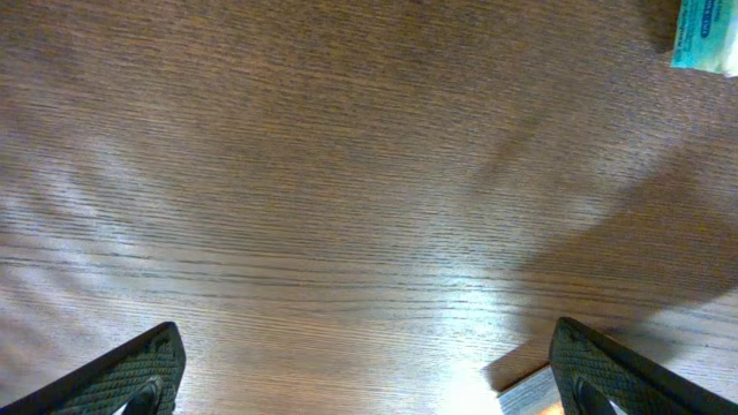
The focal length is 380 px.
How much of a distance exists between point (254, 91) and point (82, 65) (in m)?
0.059

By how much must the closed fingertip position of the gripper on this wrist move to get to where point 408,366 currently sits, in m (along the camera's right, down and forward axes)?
(0.023, 0.057, 0.120)

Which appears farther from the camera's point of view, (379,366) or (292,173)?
(379,366)

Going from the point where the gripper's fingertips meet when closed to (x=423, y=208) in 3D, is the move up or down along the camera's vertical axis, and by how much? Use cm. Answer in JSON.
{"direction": "up", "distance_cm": 3.4}

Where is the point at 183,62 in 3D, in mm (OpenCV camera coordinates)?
(-65, -51, 129)

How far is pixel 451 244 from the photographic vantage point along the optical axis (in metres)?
0.171

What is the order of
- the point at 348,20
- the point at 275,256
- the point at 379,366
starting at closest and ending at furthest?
the point at 348,20, the point at 275,256, the point at 379,366

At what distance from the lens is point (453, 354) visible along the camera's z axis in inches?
8.27

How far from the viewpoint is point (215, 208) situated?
0.159 metres

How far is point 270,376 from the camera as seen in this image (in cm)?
21.8

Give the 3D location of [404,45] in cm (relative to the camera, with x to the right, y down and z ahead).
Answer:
(1.2, -5.6, 12.8)

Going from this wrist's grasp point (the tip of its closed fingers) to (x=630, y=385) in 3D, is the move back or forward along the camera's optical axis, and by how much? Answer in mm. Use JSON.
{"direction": "back", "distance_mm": 27}

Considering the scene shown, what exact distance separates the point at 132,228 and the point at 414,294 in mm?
133

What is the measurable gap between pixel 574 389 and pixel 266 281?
0.445ft

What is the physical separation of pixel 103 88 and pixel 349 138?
91 millimetres

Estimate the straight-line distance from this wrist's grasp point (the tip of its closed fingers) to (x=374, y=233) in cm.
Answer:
7.5

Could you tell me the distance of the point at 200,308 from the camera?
189mm

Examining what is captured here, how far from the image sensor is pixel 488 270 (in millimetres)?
179

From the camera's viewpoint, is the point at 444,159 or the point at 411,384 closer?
the point at 444,159

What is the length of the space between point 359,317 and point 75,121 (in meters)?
0.148

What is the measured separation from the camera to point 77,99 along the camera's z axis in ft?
0.443

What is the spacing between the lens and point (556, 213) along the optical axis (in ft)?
0.536

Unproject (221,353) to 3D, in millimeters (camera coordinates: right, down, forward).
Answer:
(-82, 81, 207)

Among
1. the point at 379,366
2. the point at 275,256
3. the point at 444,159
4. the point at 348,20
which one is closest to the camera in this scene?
the point at 348,20

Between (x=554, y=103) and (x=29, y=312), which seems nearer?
(x=554, y=103)

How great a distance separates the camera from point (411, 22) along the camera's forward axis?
0.124 meters

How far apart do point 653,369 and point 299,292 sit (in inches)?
5.75
